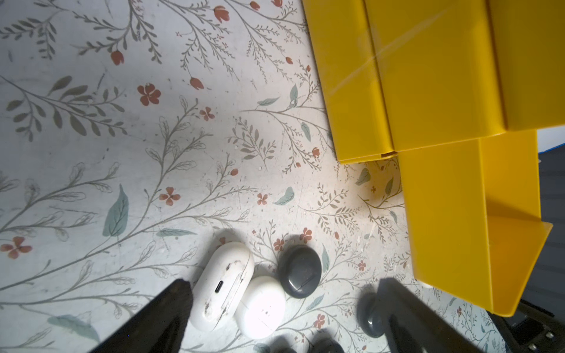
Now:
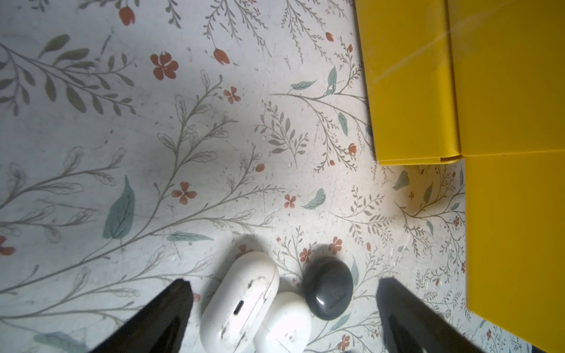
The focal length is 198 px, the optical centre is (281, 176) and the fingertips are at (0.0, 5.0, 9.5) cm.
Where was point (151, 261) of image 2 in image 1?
[144, 254]
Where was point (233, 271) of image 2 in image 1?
[214, 258]
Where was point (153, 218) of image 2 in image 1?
[144, 218]
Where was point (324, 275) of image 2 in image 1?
[294, 259]
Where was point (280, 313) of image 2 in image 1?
[256, 292]
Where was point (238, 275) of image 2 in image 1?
[218, 260]
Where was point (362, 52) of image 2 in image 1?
[319, 71]
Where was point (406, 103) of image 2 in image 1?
[352, 112]
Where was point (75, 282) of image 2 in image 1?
[81, 273]
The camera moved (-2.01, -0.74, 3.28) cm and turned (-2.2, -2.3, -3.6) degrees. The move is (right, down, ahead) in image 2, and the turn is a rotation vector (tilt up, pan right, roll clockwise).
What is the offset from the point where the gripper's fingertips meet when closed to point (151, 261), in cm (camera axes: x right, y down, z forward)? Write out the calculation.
Match in image 1: (144, 254)
Lens distortion: small
Without the rotation = (144, 254) rotated by (2.2, 2.3, 3.6) degrees = (153, 235)
Parallax in y = 235 - 261 = -26 px
Pixels from centre = 235 - 176 = 59 px
Depth = (focal length * move down - pixels from centre * move ahead) / parallax = (198 * (-0.74) - 59 * 3.28) / (-26) = (-146.52 - 193.52) / (-26) = -340.04 / (-26) = 13.1 cm
Right of the camera: about -8.6 cm
Down from the camera: about 5.3 cm
Offset = (right, down, depth) - fingertips = (-8.6, 5.3, 13.1) - (0.0, 5.0, 9.5) = (-8.6, 0.3, 3.6) cm
Between the fingers? no
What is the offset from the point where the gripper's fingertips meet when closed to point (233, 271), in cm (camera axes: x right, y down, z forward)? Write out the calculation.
Match in image 1: (214, 258)
Lens distortion: small
Without the rotation = (214, 258) rotated by (2.2, 2.3, 3.6) degrees = (219, 244)
Parallax in y = 244 - 271 = -27 px
Pixels from centre = 244 - 176 = 68 px
Depth = (focal length * move down - pixels from centre * move ahead) / parallax = (198 * (-0.74) - 68 * 3.28) / (-27) = (-146.52 - 223.04) / (-27) = -369.56 / (-27) = 13.7 cm
Right of the camera: about -3.3 cm
Down from the camera: about 6.2 cm
Offset = (right, down, depth) - fingertips = (-3.3, 6.2, 13.7) - (0.0, 5.0, 9.5) = (-3.3, 1.2, 4.2) cm
Between the fingers? no
